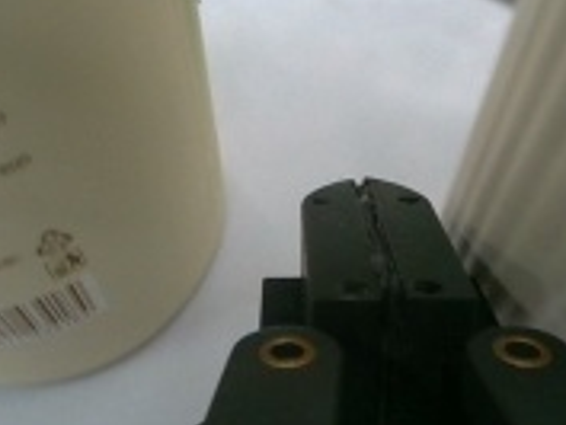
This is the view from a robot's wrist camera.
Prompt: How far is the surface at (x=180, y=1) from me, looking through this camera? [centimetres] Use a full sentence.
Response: The estimated depth of the surface at (x=180, y=1) from the camera is 9.8 cm.

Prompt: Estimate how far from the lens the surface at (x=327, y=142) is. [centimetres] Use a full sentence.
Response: The camera is separated from the surface at (x=327, y=142) by 16.9 cm.

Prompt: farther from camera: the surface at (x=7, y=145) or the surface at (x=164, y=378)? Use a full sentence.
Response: Of the surface at (x=7, y=145) and the surface at (x=164, y=378), the one sitting further away is the surface at (x=164, y=378).

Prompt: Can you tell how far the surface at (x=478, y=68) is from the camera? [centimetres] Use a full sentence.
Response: The range from the camera to the surface at (x=478, y=68) is 18.0 cm.

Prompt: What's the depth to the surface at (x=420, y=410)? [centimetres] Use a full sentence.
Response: Looking through the camera, the surface at (x=420, y=410) is about 7.9 cm away.

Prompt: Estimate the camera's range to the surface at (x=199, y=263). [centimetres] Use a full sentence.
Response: The picture puts the surface at (x=199, y=263) at a depth of 14.3 cm.

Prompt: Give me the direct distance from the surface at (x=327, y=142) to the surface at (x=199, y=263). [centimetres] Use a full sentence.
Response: Measured in 3D, the distance from the surface at (x=327, y=142) to the surface at (x=199, y=263) is 4.7 cm.

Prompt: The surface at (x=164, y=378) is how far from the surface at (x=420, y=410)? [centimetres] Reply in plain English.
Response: Straight-line distance, the surface at (x=420, y=410) to the surface at (x=164, y=378): 7.4 cm.

